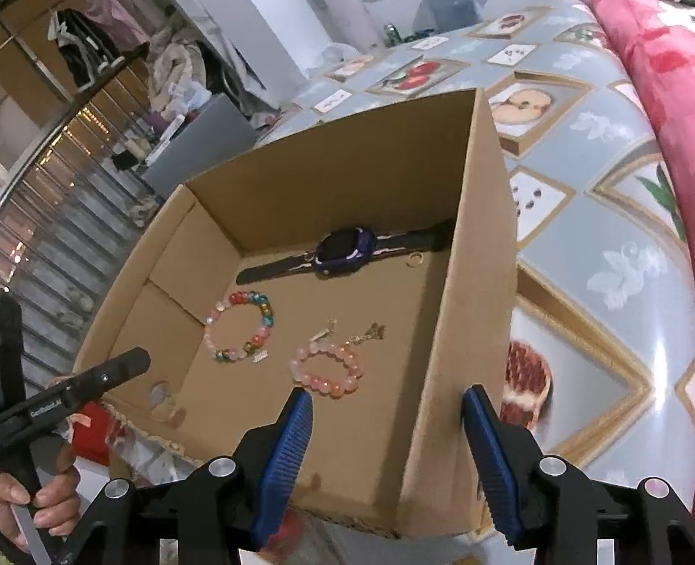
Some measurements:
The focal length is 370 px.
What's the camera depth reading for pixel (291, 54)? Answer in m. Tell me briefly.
Estimated at 1.66 metres.
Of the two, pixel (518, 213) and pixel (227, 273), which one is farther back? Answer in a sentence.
Pixel (227, 273) lies farther out.
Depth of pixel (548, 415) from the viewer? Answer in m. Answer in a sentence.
The camera is 0.17 metres from pixel (548, 415).
